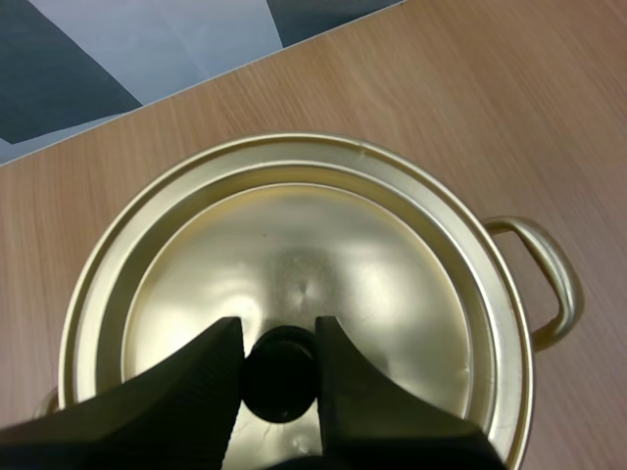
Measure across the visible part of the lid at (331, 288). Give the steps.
True size ≈ 16.1 cm
Endpoints: (91, 257), (520, 314)
Size in pixels = √((520 - 91)² + (314 - 257)²) = 433 px
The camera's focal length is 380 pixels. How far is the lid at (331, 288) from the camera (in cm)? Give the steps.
Depth = focal length × true size / size in pixels = 380 × 16.1 / 433 = 14.1 cm
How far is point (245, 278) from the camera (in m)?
0.153
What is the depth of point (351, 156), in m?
0.149
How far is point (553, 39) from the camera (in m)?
0.264
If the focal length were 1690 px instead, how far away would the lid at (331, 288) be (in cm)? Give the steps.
Depth = focal length × true size / size in pixels = 1690 × 16.1 / 433 = 62.8 cm
